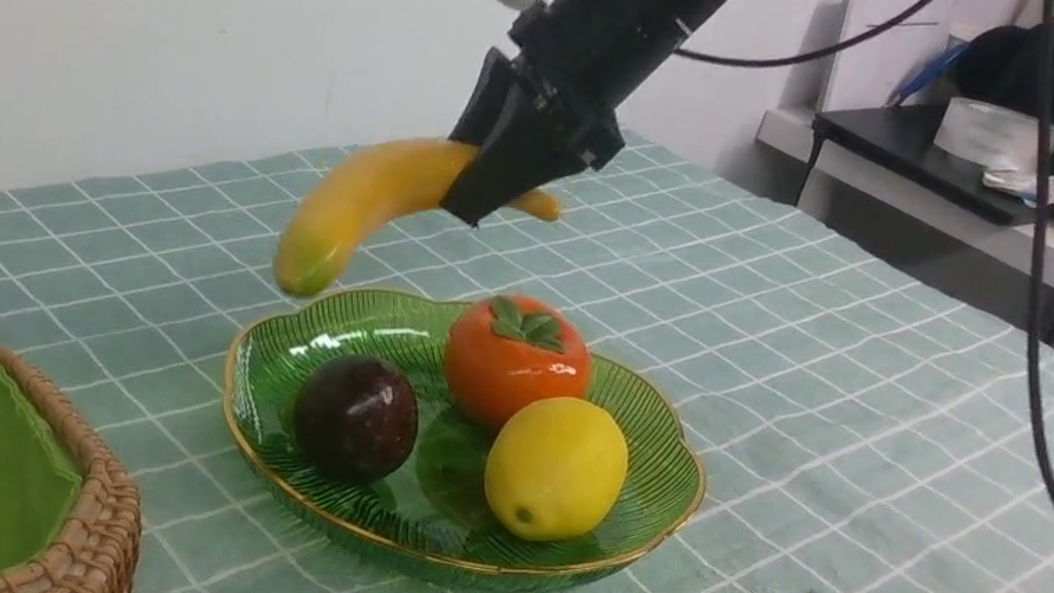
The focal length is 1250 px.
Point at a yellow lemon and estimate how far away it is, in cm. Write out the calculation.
Location: (553, 472)
Edge pixels: (556, 397), (556, 539)
Apparent size = 539 - 397 = 142 px
True size ≈ 6.8 cm
Depth = focal length * true size / apparent size = 1250 * 6.8 / 142 = 59.9 cm
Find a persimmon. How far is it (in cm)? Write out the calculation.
Location: (517, 352)
Edge pixels: (446, 382), (577, 331)
Apparent size = sqrt((577 - 446)^2 + (382 - 331)^2) = 141 px
True size ≈ 7.7 cm
Depth = focal length * true size / apparent size = 1250 * 7.7 / 141 = 68.3 cm
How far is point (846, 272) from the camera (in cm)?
100.3
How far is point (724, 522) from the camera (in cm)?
66.2
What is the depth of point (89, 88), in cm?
84.3
